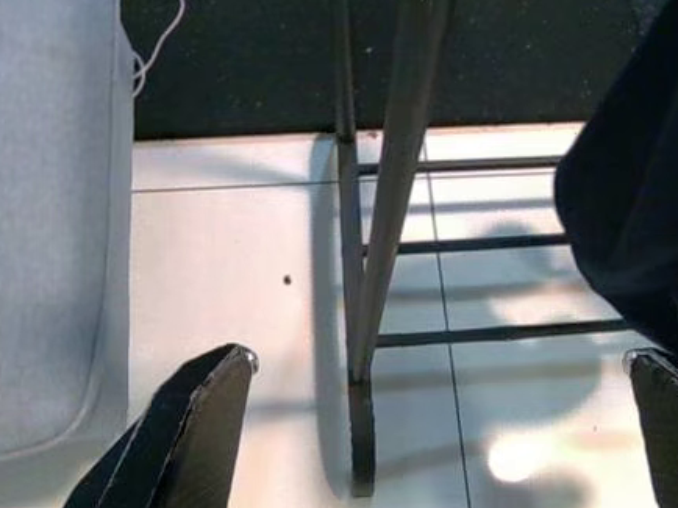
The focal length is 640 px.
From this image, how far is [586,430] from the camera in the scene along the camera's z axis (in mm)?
765

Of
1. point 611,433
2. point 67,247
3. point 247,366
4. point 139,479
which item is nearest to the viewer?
point 139,479

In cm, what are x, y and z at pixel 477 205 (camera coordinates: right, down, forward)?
(20.2, -7.0, 91.5)

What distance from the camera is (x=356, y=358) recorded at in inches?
23.76

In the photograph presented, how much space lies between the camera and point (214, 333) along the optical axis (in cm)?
83.9

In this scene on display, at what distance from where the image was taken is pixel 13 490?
2.551ft

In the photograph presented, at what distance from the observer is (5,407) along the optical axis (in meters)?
0.470

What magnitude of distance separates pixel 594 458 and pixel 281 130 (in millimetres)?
631

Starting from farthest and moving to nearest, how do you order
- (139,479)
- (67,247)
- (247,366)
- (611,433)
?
(611,433), (67,247), (247,366), (139,479)

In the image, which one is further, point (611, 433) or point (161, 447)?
point (611, 433)

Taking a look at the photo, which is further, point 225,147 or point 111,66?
point 225,147

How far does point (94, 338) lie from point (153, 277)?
36.5 cm

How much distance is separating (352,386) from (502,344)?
257 mm

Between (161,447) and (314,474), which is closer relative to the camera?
(161,447)

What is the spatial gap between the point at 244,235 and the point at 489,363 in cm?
37.5

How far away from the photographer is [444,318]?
848mm

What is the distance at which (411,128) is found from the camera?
26.1cm

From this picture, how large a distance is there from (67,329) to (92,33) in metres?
0.275

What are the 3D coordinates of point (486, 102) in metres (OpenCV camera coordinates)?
(0.230, -0.235, 0.982)

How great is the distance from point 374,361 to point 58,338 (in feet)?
1.410

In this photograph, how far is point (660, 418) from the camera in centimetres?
9.5

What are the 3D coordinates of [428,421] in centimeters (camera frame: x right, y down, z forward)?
(11.3, 21.0, 78.5)

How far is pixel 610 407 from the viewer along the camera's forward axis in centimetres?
77.4
